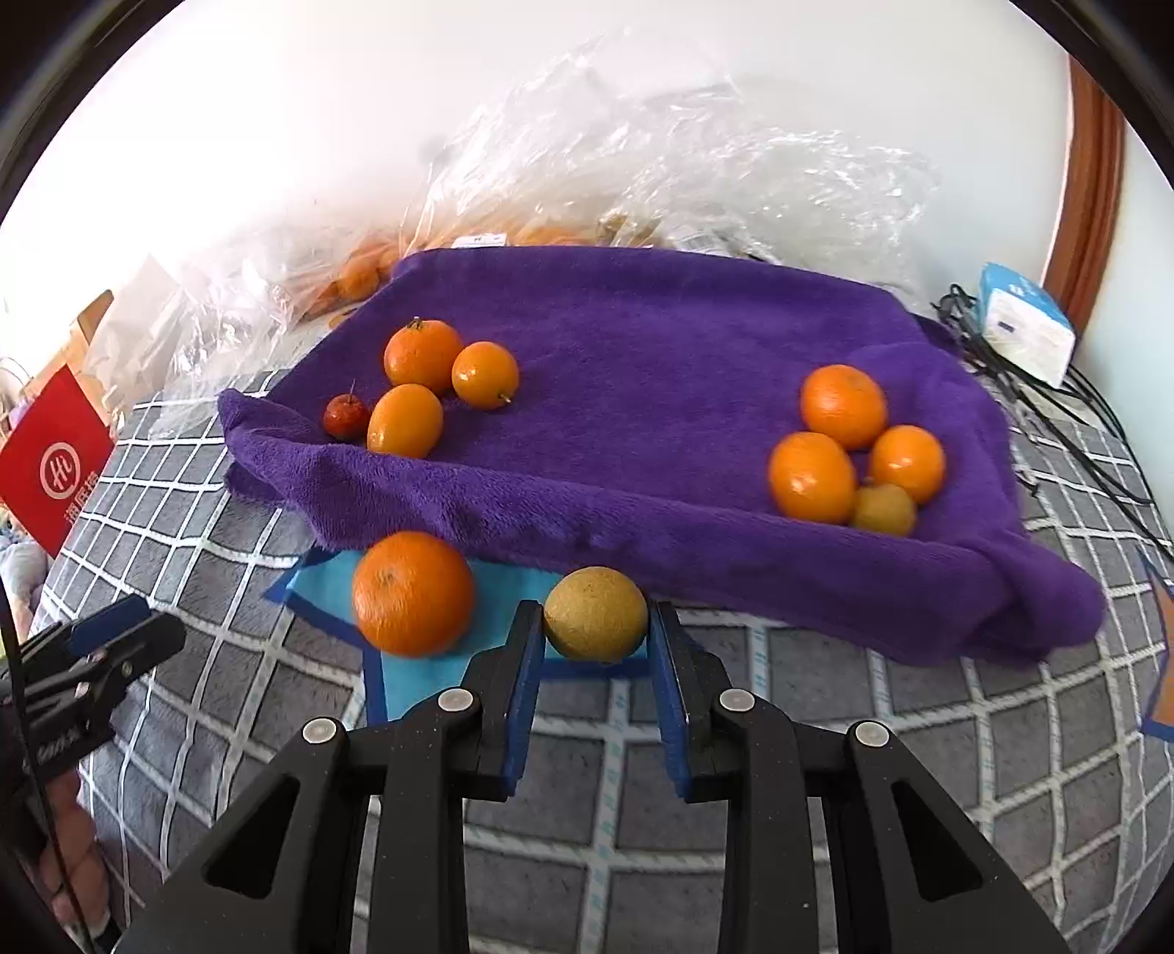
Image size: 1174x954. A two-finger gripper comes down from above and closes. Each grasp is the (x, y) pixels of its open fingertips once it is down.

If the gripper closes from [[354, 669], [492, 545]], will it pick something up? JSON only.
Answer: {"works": false, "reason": "blocked"}

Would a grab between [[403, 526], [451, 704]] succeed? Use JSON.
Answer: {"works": false, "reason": "blocked"}

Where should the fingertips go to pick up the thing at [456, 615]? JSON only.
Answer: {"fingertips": [[336, 599], [526, 608]]}

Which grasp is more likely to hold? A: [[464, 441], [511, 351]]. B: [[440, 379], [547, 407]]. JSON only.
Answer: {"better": "A", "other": "blocked"}

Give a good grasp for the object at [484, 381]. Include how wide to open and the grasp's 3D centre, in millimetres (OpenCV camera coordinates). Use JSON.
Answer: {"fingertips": [[448, 421], [522, 363]], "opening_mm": 50, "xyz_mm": [-51, -52, 205]}

